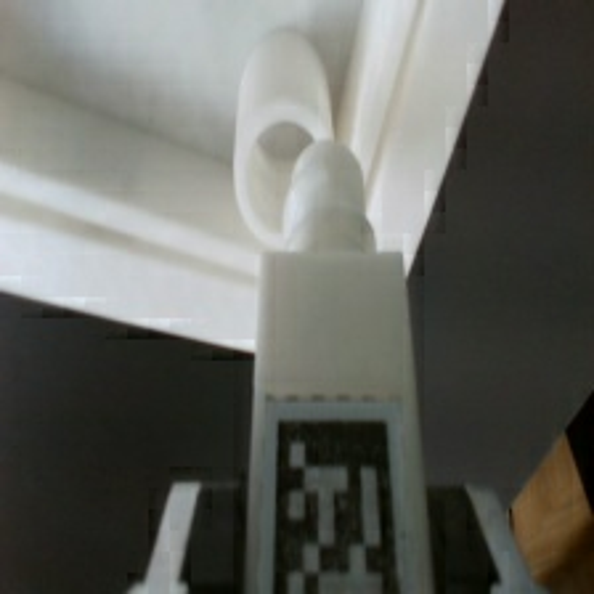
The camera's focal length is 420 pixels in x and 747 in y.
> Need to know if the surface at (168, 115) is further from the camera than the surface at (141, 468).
no
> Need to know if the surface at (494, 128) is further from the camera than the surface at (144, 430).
no
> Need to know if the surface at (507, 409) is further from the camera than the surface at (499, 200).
yes
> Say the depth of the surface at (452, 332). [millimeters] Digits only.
208
